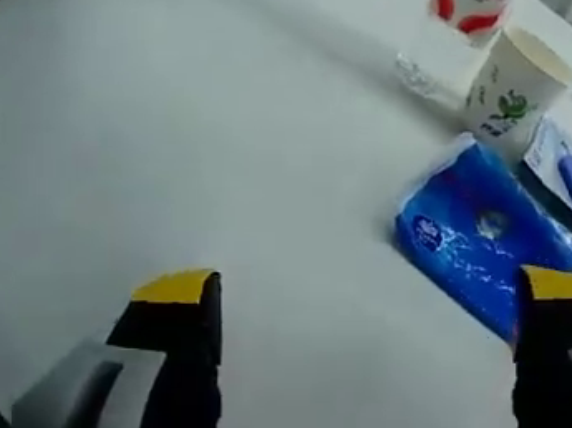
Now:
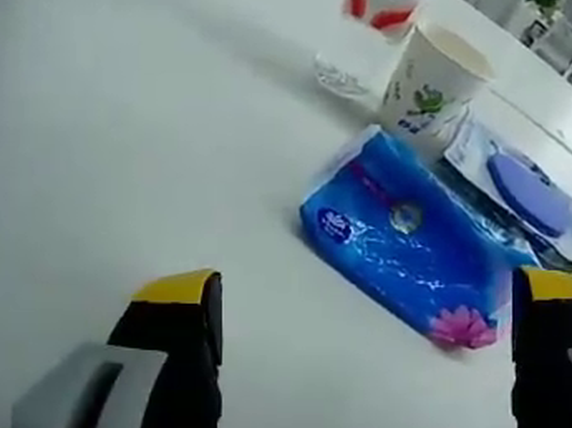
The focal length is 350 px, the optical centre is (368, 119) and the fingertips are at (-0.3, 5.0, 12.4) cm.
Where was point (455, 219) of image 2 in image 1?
[536, 225]
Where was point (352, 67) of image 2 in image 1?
[435, 67]
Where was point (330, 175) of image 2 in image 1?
[423, 182]
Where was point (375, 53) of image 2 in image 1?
[460, 56]
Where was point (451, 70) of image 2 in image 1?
[536, 76]
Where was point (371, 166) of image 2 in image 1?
[464, 175]
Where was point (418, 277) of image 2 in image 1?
[500, 283]
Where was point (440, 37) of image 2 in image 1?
[522, 41]
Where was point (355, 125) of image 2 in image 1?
[439, 127]
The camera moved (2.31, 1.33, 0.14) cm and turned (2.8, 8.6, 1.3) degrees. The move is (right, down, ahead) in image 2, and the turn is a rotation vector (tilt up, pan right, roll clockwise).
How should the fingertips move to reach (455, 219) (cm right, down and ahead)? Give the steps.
In image 1: (536, 225)
Lens distortion: too large to triangulate
Depth ≈ 19.0 cm
Right of the camera ≈ 5.0 cm
Down from the camera ≈ 5.7 cm
Offset = (right, down, depth) - fingertips = (5.0, 5.7, 19.0) - (-0.3, 5.0, 12.4) = (5.3, 0.7, 6.6) cm
Would closing now pinch that exact spot? no
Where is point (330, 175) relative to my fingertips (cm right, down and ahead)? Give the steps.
In image 1: (423, 182)
Lens distortion: small
Corrected for the turn = (423, 182) rotated by (-2.8, -8.6, -1.3) degrees = (372, 198)
Shift in x = 372 - 330 = 42 px
Pixels from centre = 372 - 368 = 4 px
Depth = (focal length · move right - pixels from centre · move ahead) / shift = (350 · 2.31 - 4 · 0.14) / 42 = (808.5 - 0.56) / 42 = 807.94 / 42 = 19.2 cm
Right of the camera = (x - centre x) · depth / focal length = (330 - 368) · 19.2 / 350 = -2.1 cm
Down from the camera = (y - centre y) · depth / focal length = (175 - 119) · 19.2 / 350 = 3.1 cm
Offset = (right, down, depth) - fingertips = (-2.1, 3.1, 19.2) - (-0.3, 5.0, 12.4) = (-1.8, -1.9, 6.8) cm
Would closing now pinch that exact spot? no
